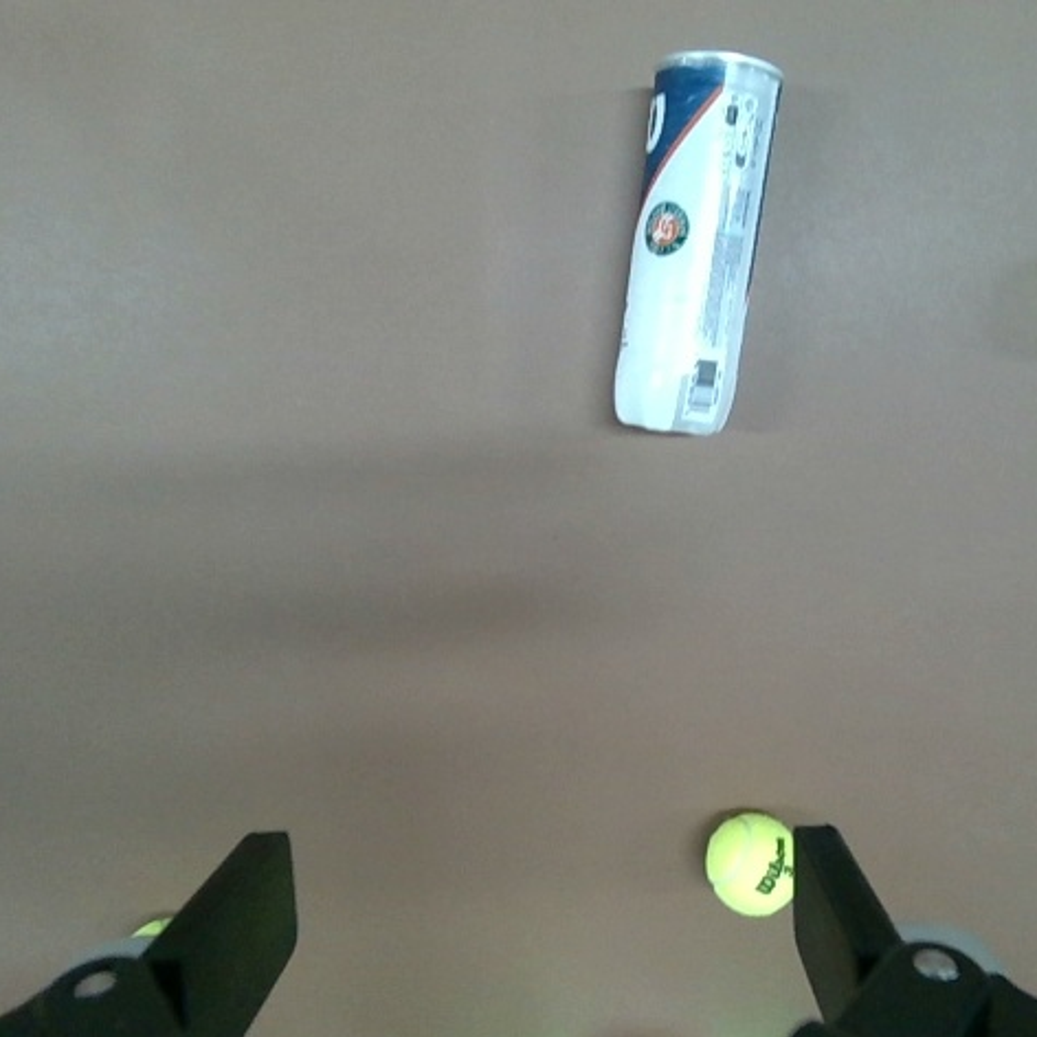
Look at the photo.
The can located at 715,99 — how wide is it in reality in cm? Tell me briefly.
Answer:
7.0cm
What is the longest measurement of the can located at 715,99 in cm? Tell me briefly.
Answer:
Roughly 20.9cm.
